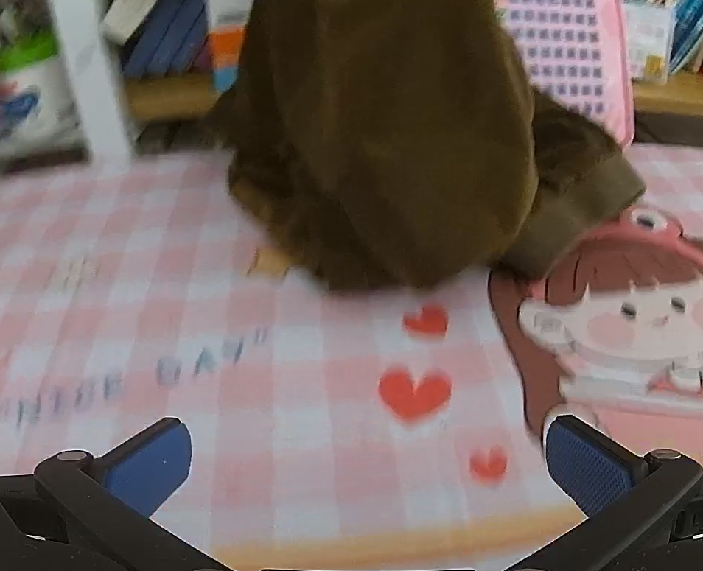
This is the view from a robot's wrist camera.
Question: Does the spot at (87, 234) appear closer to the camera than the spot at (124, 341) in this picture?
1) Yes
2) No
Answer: 2)

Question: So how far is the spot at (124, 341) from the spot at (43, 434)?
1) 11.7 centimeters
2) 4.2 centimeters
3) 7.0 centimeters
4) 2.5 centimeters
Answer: 3)

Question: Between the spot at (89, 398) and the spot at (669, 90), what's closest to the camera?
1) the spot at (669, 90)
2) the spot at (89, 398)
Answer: 2)

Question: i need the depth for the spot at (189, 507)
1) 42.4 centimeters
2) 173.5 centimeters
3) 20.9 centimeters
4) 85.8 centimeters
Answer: 3)

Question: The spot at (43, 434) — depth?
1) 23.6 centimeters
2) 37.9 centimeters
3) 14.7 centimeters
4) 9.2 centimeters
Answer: 1)

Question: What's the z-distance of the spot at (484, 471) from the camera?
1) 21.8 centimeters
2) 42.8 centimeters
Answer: 1)

